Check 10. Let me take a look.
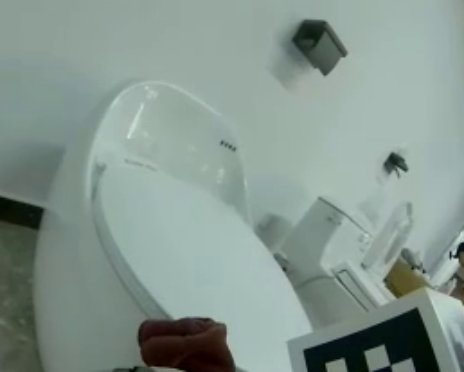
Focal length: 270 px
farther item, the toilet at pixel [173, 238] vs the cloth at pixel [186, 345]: the toilet
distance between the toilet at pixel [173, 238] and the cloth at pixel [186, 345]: 18.1 cm
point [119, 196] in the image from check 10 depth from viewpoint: 34.4 cm
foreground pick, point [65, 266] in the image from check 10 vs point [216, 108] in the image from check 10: point [65, 266] in the image from check 10
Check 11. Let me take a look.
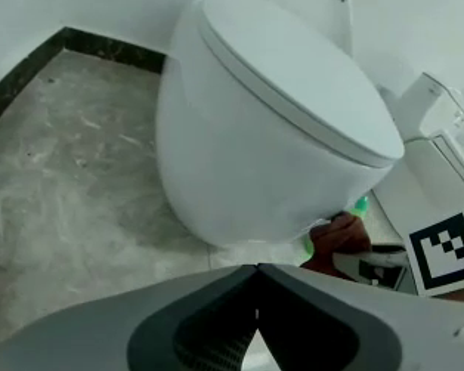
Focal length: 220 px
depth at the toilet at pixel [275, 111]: 18.6 cm
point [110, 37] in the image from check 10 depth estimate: 67.2 cm
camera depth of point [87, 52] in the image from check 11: 72.2 cm
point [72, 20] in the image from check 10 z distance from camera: 59.6 cm
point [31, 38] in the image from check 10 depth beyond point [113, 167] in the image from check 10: 14.0 cm
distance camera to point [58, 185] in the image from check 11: 45.3 cm
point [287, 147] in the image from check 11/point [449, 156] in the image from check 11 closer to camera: point [287, 147] in the image from check 11
